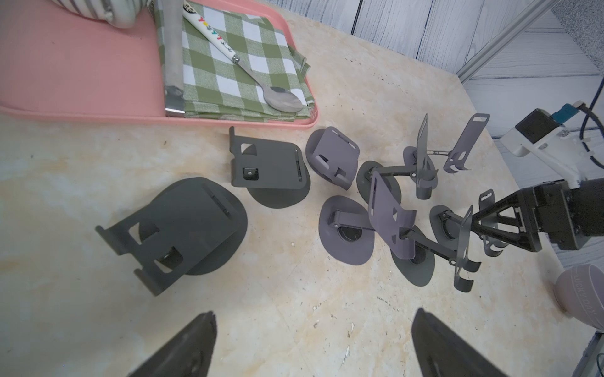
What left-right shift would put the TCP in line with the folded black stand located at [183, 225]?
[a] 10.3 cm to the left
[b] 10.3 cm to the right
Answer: a
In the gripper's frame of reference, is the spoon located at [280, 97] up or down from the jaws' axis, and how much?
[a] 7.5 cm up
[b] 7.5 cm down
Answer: a
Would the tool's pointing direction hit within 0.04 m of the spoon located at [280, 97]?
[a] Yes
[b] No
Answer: b
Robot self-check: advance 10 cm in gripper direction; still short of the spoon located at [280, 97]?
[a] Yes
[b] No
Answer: a
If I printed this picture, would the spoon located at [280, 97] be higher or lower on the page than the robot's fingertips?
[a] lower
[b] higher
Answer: b
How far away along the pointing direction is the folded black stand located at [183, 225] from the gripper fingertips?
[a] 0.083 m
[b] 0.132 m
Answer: a
